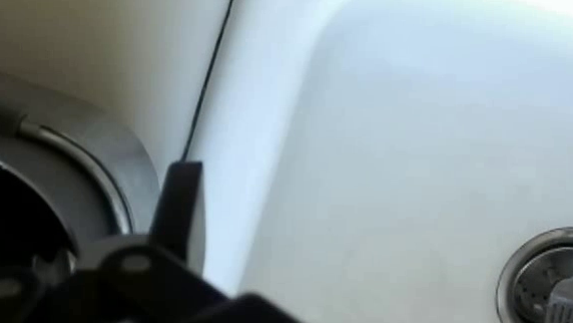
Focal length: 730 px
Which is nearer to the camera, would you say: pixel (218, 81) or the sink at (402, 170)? pixel (218, 81)
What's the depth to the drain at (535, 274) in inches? 24 inches
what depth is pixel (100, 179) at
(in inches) 10 inches
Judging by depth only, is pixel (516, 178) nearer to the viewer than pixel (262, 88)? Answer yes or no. no
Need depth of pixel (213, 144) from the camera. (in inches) 14 inches
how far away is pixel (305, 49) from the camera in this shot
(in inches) 14 inches
